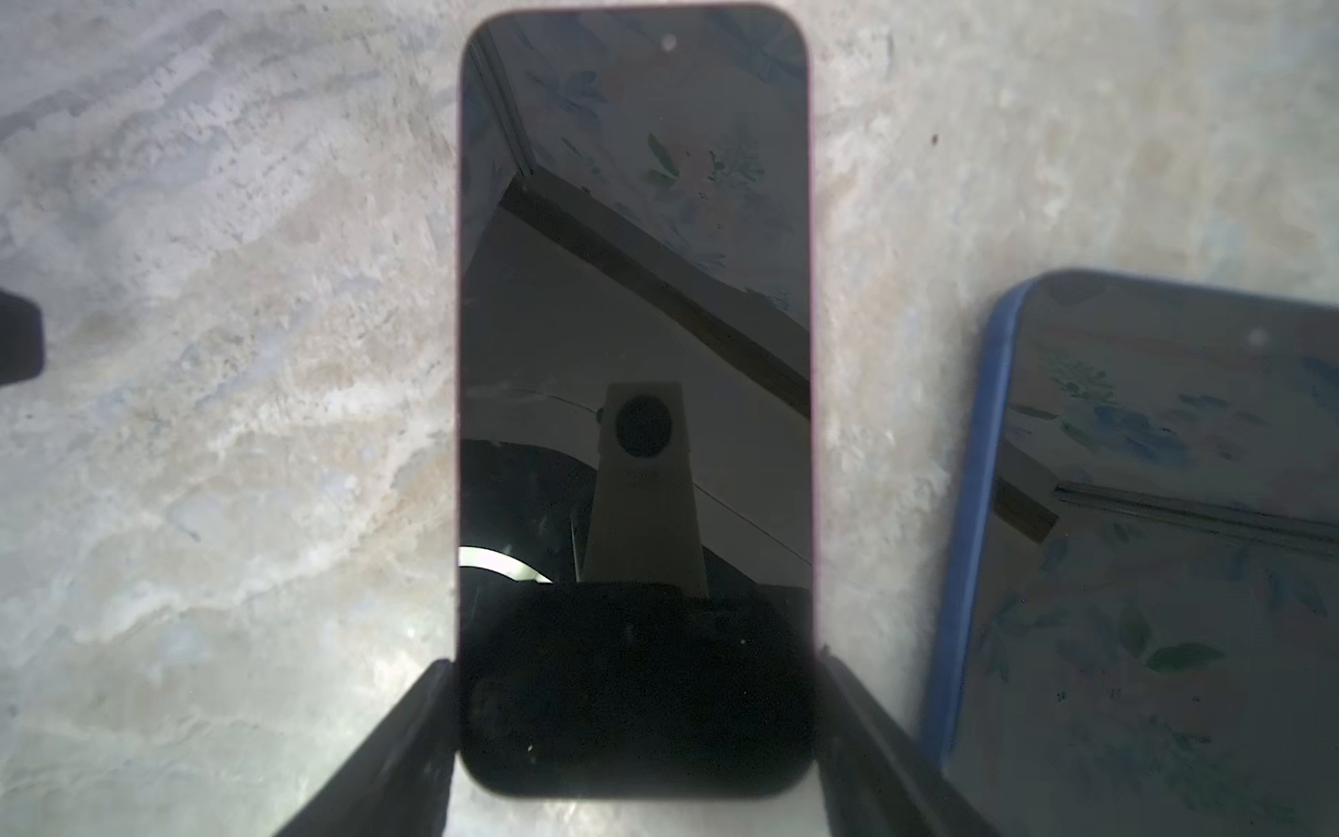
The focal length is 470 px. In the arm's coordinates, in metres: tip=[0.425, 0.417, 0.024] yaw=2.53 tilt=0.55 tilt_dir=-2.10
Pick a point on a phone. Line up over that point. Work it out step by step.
Phone: pixel (634, 649)
Where the gripper would land: (628, 687)
Gap right in the picture ~ 0.002 m
Gap up in the picture ~ 0.008 m
Picture right, in the arm's axes = (cos(yaw), sin(yaw)) = (cos(2.53), sin(2.53)) = (-0.819, 0.574)
Picture up, in the arm's axes = (-sin(yaw), cos(yaw)) = (-0.574, -0.819)
Move = gap right * picture right + gap up * picture up = 0.002 * (-0.819, 0.574) + 0.008 * (-0.574, -0.819) = (-0.006, -0.005) m
Goal = tip + move = (0.425, 0.417) + (-0.006, -0.005) = (0.419, 0.412) m
Length of the move = sqrt((-0.006)**2 + (-0.005)**2) = 0.008 m
Already lined up (within 0.02 m)? 0.008 < 0.02, so yes
